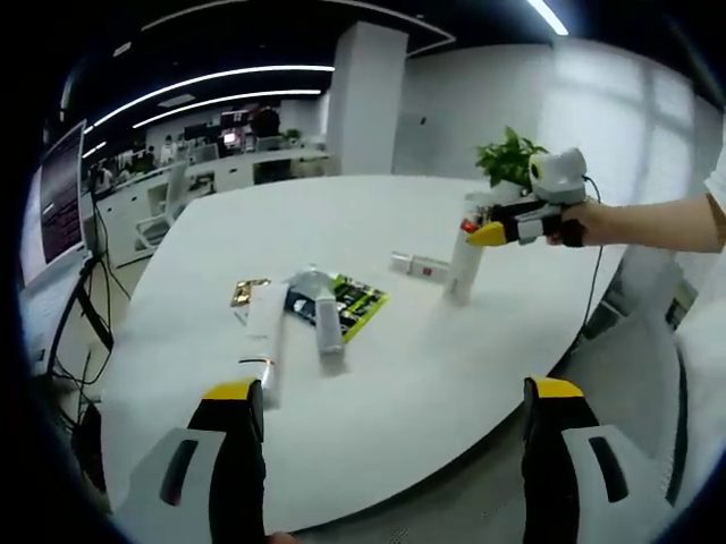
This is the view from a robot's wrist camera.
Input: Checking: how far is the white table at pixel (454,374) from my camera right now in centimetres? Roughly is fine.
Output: About 26 cm.
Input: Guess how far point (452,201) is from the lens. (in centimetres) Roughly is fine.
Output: About 91 cm.
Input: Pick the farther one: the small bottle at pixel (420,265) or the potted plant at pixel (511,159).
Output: The potted plant.
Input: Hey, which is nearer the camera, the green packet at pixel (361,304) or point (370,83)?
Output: The green packet at pixel (361,304).
